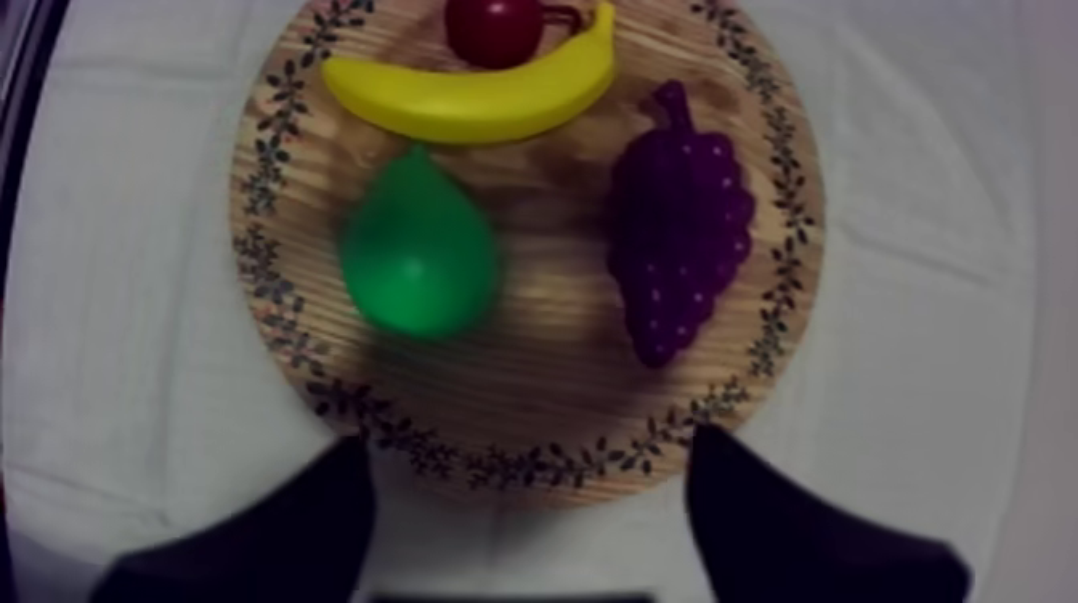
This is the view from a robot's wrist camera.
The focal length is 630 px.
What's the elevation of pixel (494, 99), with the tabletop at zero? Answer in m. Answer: around 0.03 metres
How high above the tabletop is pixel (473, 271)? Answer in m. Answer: around 0.05 metres
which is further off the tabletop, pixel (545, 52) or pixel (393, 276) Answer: pixel (393, 276)
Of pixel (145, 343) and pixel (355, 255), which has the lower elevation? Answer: pixel (145, 343)
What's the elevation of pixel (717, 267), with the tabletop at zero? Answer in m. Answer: around 0.04 metres
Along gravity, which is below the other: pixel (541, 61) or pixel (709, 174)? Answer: pixel (541, 61)
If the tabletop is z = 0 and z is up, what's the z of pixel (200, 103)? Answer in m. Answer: around 0.00 metres
